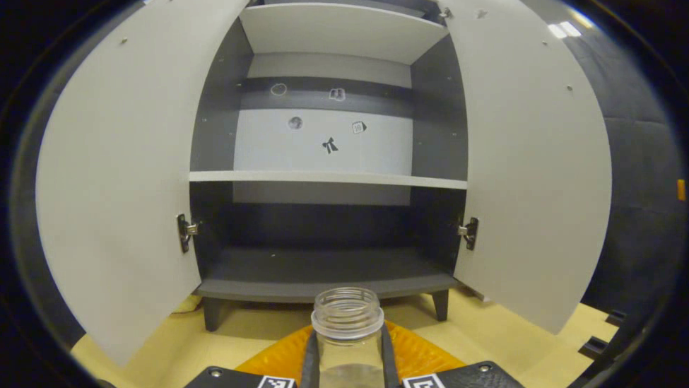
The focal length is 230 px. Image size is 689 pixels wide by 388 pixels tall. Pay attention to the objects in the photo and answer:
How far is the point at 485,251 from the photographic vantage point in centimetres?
28.3

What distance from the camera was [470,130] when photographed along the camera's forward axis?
334 millimetres

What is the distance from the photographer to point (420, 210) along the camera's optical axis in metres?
0.505

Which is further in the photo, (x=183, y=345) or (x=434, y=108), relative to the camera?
(x=434, y=108)

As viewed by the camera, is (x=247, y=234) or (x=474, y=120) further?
(x=247, y=234)

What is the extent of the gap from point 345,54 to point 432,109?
342 mm

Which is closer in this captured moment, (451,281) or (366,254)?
(451,281)

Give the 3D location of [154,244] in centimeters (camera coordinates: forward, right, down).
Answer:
(17.7, -21.0, 5.7)

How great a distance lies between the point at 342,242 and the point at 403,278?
0.222m

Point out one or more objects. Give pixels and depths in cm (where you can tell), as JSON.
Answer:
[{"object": "clear bottle", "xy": [348, 362]}, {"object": "cabinet", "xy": [327, 165], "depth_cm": 57.8}]

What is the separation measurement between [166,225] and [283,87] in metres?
0.500

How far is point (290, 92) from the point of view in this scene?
0.544 metres

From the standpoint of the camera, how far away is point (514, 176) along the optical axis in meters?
0.240

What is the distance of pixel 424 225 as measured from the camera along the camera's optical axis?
47.8cm

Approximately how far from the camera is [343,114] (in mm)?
577

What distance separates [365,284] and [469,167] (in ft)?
0.910

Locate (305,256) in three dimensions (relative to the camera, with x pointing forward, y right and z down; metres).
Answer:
(0.430, -0.078, 0.142)

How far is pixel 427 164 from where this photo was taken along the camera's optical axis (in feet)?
1.610
